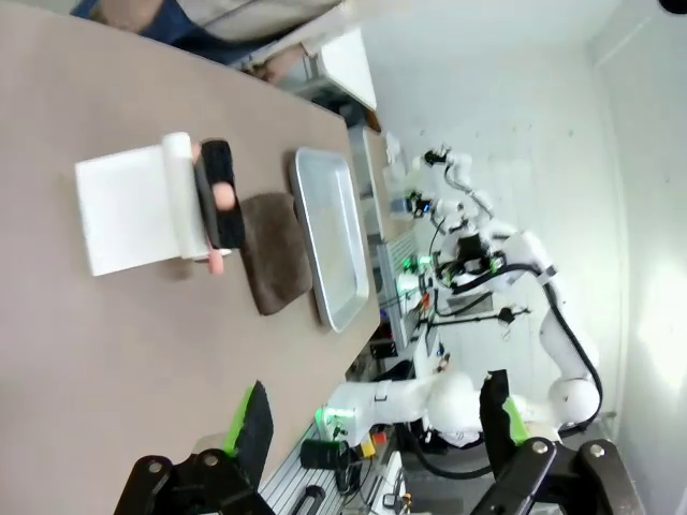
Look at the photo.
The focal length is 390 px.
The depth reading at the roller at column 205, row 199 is 29.6 centimeters.
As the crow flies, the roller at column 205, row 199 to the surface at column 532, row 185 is 357.6 centimeters.
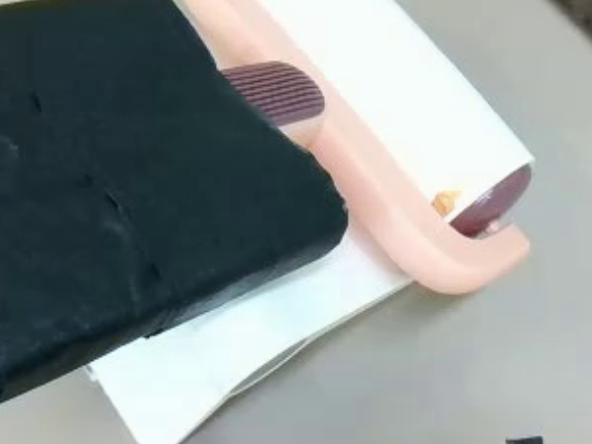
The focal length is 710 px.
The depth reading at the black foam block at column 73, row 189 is 12.8 centimeters.
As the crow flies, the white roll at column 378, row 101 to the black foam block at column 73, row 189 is 9.9 centimeters.
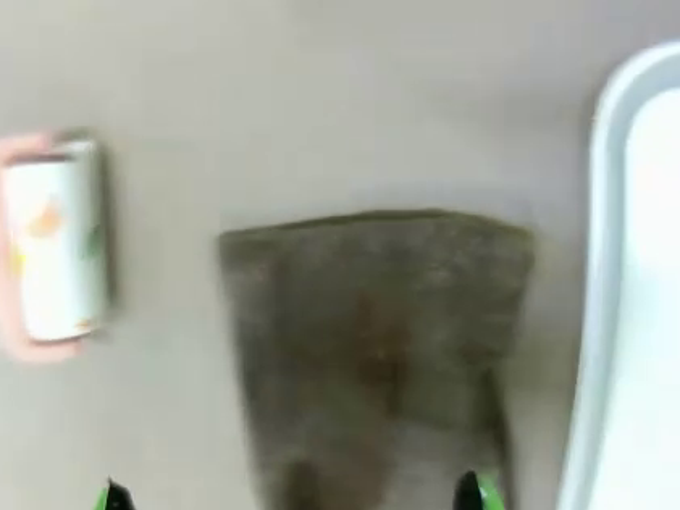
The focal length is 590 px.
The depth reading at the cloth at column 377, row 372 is 28.0 centimeters.
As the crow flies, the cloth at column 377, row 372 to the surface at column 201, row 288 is 11.5 centimeters.
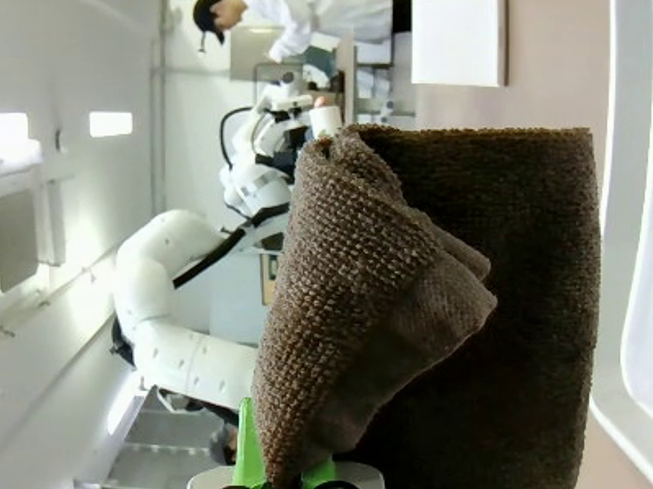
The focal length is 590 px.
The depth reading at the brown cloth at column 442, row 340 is 11.3 centimeters.
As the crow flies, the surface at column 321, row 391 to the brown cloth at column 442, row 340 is 2.5 centimeters.
